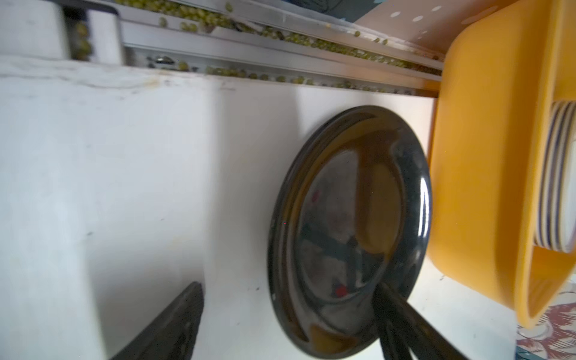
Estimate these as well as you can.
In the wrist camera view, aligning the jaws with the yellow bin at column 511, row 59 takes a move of 16cm to the right and 9cm up.
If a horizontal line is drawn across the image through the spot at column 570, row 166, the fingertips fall below it.
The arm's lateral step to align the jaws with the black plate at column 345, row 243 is 4cm to the right.
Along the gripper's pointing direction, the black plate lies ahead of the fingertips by 4cm.
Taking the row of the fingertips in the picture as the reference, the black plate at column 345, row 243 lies above it.
